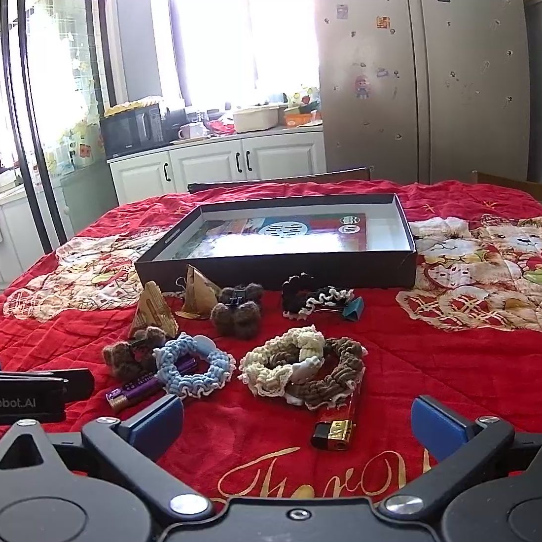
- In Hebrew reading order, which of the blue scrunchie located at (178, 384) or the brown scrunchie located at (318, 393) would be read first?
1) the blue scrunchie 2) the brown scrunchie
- 2) the brown scrunchie
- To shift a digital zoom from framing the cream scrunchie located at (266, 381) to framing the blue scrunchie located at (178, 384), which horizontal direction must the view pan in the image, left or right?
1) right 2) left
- 2) left
